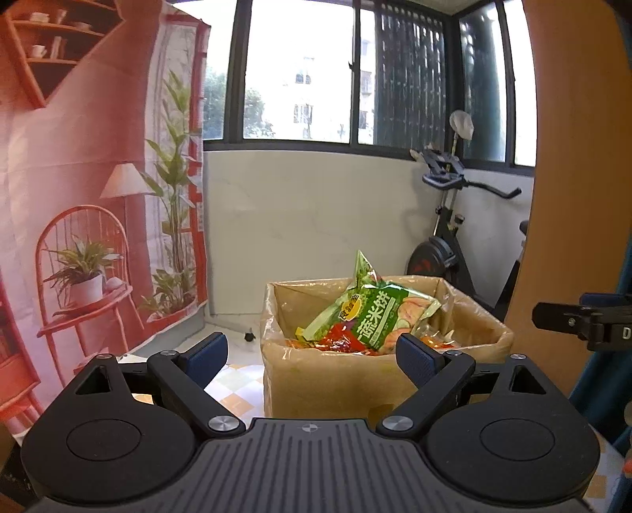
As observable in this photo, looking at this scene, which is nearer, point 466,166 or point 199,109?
point 199,109

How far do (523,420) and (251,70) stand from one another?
6.400 feet

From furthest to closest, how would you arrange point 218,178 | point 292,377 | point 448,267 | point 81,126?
1. point 218,178
2. point 448,267
3. point 81,126
4. point 292,377

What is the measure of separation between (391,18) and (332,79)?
75.0 centimetres

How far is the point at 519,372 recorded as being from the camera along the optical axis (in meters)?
0.078

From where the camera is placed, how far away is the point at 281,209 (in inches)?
65.26

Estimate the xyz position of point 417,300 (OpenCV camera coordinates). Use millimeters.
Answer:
(156, 51, 418)

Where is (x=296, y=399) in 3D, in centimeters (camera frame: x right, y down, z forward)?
(-1.5, 13.5, 28.0)

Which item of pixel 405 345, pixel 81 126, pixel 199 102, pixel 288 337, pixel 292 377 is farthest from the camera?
pixel 199 102

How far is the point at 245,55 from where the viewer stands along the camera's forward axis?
1448 millimetres

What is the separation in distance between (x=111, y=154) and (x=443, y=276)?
157.1cm

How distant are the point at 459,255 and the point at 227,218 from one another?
1259 millimetres

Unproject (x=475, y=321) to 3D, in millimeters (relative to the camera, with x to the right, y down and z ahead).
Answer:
(229, 77, 365)

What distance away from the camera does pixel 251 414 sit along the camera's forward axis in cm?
45.0

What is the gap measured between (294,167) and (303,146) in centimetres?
17.4

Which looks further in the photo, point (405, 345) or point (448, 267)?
point (448, 267)

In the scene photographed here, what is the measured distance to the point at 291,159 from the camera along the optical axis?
1.587 metres

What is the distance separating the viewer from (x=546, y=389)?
6.2cm

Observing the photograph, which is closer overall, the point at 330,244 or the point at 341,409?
the point at 341,409

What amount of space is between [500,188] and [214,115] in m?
1.678

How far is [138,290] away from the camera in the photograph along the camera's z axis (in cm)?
104.3

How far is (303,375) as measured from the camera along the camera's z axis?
26.9 cm

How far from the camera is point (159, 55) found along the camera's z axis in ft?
2.839
